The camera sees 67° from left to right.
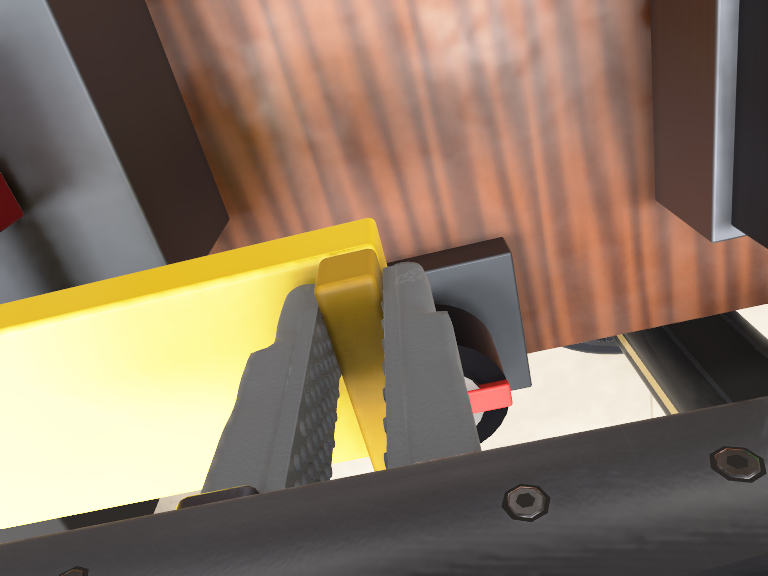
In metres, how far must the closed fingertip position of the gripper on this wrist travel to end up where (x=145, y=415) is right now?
0.074

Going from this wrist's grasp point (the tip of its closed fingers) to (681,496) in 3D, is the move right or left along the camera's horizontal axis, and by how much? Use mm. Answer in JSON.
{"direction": "right", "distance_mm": 34}

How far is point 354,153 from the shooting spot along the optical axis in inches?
15.77

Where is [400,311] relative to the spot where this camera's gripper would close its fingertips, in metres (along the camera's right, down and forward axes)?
(0.009, 0.000, -0.029)

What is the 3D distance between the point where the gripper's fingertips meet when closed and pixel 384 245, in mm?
279

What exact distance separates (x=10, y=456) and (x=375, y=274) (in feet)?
0.432

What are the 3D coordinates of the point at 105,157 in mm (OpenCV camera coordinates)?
(-133, -62, 278)

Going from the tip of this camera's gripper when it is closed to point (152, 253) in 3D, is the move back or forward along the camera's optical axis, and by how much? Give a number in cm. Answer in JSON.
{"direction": "forward", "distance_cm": 14.6}

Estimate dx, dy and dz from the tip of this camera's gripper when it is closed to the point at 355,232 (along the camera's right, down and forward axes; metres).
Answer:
(-0.002, -0.020, 0.002)

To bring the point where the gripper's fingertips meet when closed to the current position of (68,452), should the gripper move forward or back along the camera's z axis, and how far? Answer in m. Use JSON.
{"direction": "forward", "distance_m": 0.022}

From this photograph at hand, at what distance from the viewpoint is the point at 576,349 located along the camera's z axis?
43.86 inches

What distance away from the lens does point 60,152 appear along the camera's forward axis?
277 millimetres

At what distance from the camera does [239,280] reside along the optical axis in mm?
152

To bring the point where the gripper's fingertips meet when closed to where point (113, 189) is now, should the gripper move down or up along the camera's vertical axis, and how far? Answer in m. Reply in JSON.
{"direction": "up", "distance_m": 0.053}

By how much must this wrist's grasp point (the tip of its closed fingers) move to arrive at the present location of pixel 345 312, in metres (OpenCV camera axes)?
(-0.003, 0.001, -0.020)

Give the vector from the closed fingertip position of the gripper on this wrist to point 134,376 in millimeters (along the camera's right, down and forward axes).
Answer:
(-65, 20, 9)

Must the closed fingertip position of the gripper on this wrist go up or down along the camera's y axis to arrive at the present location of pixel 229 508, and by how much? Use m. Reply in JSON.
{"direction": "down", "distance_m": 0.021}

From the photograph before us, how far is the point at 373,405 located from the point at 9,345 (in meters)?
0.101

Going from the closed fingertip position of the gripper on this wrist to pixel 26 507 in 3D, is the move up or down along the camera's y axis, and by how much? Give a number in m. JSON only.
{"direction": "down", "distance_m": 0.066}

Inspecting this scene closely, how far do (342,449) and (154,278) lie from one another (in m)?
0.075
